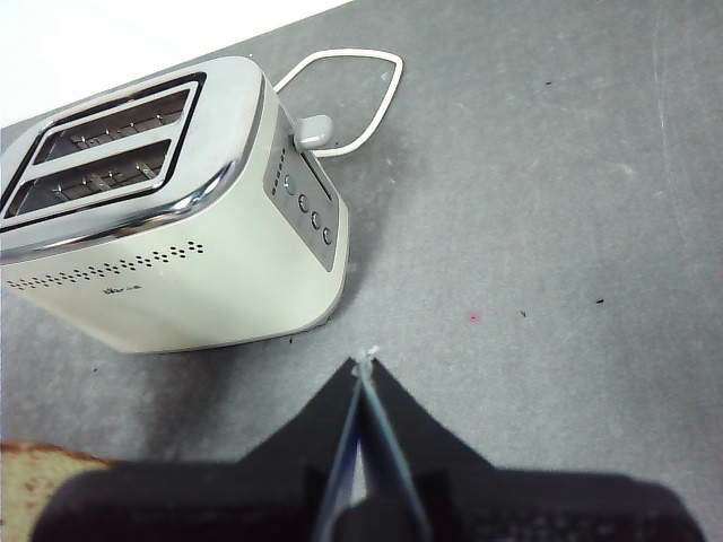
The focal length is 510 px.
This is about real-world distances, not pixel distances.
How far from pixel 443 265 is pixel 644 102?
0.229 m

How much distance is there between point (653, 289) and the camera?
1.173ft

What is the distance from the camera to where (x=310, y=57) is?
679mm

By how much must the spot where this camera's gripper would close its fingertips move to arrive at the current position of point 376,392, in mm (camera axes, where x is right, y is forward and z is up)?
(1, -26, 0)

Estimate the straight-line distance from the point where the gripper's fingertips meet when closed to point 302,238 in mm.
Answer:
244

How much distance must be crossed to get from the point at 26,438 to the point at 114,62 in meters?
0.601

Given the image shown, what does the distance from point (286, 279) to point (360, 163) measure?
0.689 feet

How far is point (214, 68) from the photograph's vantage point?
37.1cm

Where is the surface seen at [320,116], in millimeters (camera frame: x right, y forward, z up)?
(-37, 376, 113)

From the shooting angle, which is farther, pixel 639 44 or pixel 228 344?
pixel 639 44

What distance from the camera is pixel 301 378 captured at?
1.380 ft

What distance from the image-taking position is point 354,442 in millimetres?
109

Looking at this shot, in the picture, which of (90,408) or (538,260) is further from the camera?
(90,408)

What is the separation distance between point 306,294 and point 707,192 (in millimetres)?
311

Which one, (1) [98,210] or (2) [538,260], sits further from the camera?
(2) [538,260]

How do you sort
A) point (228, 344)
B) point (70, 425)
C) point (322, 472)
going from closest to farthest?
point (322, 472), point (228, 344), point (70, 425)

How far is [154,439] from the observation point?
441mm

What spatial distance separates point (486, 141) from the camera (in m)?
0.491

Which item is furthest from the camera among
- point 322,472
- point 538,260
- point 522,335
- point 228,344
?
point 228,344

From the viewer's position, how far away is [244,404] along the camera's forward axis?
427 millimetres

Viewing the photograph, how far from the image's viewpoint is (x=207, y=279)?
353 mm

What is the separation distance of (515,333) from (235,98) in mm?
257

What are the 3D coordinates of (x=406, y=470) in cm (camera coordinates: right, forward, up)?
(0.6, 7.9, -3.1)

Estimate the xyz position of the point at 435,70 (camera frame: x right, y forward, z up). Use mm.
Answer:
(73, 576, 225)

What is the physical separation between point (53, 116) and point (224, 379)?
258 mm

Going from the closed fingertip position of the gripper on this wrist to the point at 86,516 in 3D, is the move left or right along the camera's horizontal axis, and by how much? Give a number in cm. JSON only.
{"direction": "left", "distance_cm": 2.9}

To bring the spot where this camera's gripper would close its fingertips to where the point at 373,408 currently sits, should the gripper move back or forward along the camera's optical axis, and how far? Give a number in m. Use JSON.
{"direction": "back", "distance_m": 0.030}
